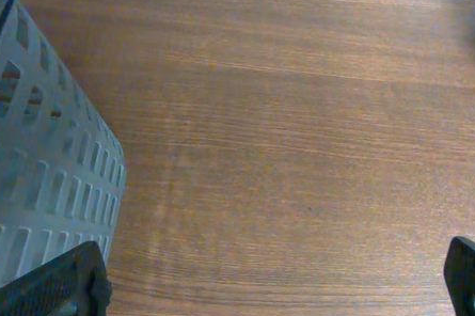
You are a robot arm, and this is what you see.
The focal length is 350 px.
How distant is the grey perforated basket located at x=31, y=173 from the gripper fingertips?
A: 170 mm
B: 338 mm
C: 672 mm
D: 85 mm
Answer: A
